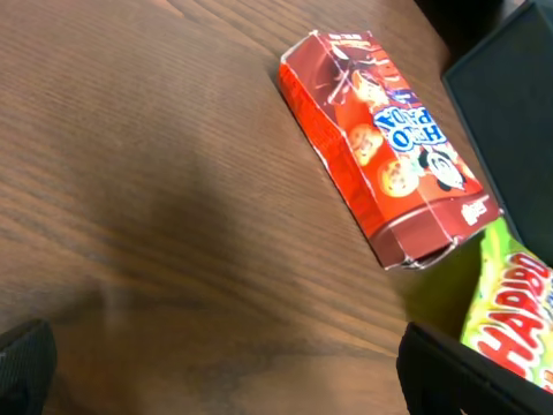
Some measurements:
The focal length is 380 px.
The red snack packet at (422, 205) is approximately 7 centimeters in width.
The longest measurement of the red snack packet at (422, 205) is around 14 centimeters.
